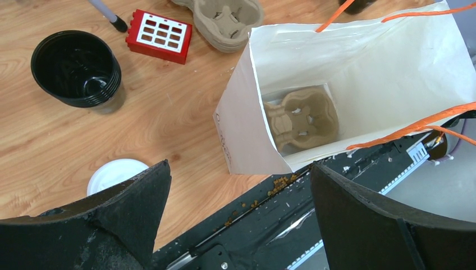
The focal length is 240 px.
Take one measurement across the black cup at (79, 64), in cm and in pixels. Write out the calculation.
Physical span ≈ 9.1 cm
Edge pixels: (71, 105), (87, 33)
Span in pixels = √((87 - 71)² + (105 - 33)²) = 74 px
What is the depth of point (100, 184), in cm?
35.2
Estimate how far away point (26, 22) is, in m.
0.393
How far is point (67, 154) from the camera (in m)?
0.378
